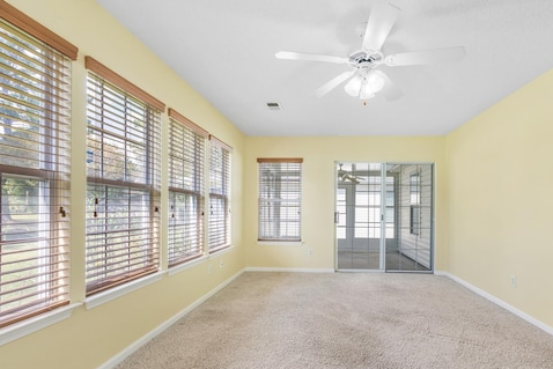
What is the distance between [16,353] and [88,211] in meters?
0.85

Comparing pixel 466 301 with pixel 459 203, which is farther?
pixel 459 203

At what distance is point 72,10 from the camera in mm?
1973

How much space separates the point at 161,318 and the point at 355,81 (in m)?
2.80

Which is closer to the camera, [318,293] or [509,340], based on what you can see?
[509,340]

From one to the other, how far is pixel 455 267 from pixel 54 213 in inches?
200

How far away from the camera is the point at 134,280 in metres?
2.36

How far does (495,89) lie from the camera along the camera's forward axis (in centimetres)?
282

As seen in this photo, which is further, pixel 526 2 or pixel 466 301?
pixel 466 301

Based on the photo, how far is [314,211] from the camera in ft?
16.6

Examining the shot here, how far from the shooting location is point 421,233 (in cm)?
487

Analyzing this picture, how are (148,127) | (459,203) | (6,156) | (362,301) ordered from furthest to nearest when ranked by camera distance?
1. (459,203)
2. (362,301)
3. (148,127)
4. (6,156)

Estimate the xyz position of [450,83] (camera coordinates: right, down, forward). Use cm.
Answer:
(189, -107, 276)

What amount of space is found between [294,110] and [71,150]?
102 inches

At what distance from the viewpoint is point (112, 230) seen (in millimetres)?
2243

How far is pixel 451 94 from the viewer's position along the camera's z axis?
3.00 m

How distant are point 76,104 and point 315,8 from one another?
1661mm

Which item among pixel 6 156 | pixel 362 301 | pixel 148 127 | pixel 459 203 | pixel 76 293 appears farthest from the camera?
pixel 459 203

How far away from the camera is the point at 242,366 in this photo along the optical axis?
1995 mm

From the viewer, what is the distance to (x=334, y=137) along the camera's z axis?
200 inches

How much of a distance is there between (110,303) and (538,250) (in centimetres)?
386

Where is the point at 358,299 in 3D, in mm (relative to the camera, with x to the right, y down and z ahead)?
(1124, 1553, 3427)

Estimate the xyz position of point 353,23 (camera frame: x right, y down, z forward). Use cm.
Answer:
(58, -116, 201)
